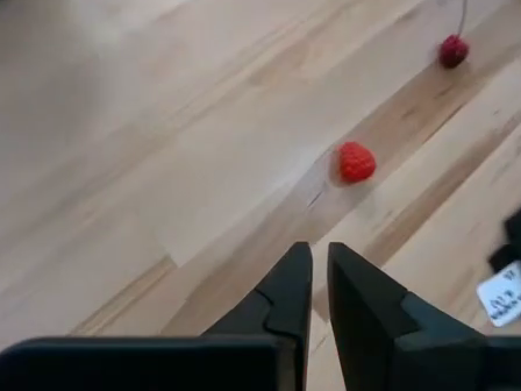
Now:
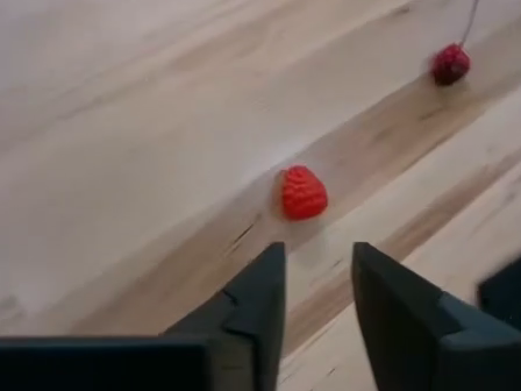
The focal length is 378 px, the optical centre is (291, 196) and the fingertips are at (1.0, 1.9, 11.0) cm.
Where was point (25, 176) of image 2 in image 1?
[161, 171]
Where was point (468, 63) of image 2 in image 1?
[466, 48]
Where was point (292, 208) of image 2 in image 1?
[351, 172]
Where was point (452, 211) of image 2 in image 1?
[474, 165]
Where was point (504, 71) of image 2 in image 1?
[498, 49]
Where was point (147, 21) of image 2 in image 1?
[223, 54]
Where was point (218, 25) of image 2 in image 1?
[272, 49]
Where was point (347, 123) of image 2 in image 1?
[380, 107]
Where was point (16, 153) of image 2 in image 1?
[153, 156]
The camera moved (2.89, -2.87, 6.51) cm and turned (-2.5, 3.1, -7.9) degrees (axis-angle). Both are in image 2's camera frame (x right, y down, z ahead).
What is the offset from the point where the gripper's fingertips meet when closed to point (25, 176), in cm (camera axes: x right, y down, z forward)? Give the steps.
Match in image 1: (161, 171)
Lens distortion: small
Corrected for the turn = (161, 171) rotated by (2.5, -3.1, 7.9) degrees = (143, 134)
Disparity in x = 143 - 25 = 118 px
Pixels from centre = 143 - 291 = -148 px
Depth = (focal length * move right - pixels from centre * move ahead) / disparity = (378 * 2.89 - (-148) * 6.51) / 118 = (1092.42 - (-963.48)) / 118 = 2055.9 / 118 = 17.4 cm
Right of the camera: about -12.4 cm
Down from the camera: about -0.9 cm
From the fingertips = (right, down, depth) - fingertips = (-12.4, -0.9, 17.4) - (1.0, 1.9, 11.0) = (-13.4, -2.8, 6.4) cm
Between the fingers? no
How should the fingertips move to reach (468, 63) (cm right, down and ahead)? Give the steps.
Match in image 1: (466, 48)
Lens distortion: small
Corrected for the turn = (466, 48) rotated by (2.5, -3.1, 7.9) degrees = (464, 57)
Disparity in y = 57 - 63 = -6 px, too small to triangulate
Depth: about 23.6 cm
Right of the camera: about 11.2 cm
Down from the camera: about -8.4 cm
From the fingertips = (right, down, depth) - fingertips = (11.2, -8.4, 23.6) - (1.0, 1.9, 11.0) = (10.2, -10.3, 12.6) cm
Between the fingers? no
